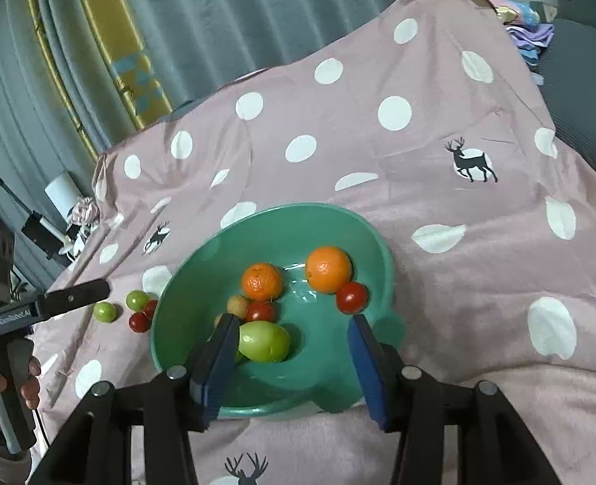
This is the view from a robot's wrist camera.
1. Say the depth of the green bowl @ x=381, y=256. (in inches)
It's about 7.2 in away.
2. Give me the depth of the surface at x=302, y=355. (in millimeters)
It's roughly 225 mm from the lens.
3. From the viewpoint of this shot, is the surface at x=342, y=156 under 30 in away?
Yes
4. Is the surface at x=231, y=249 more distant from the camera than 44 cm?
No
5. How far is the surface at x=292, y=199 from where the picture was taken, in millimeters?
429 mm, roughly.
